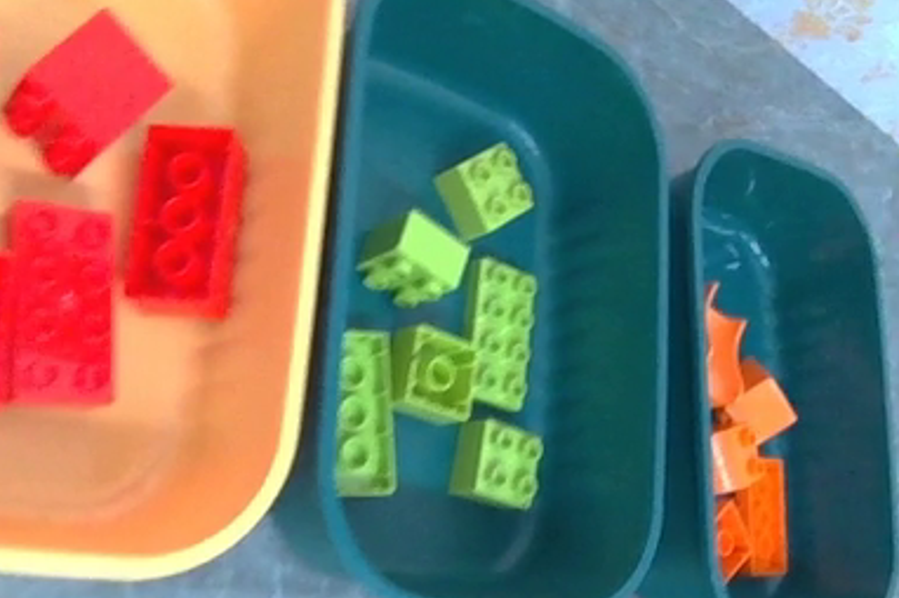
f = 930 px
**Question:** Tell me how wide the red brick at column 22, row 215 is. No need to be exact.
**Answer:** Roughly 3 centimeters.

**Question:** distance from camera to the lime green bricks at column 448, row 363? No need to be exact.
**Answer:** Around 38 centimeters.

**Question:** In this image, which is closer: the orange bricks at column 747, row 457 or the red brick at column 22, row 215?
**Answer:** Going with the red brick.

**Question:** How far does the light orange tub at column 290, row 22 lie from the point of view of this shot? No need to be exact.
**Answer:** Depth: 33 centimeters.

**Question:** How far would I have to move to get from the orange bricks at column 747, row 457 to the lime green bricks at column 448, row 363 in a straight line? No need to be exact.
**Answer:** Straight line: 19 centimeters.

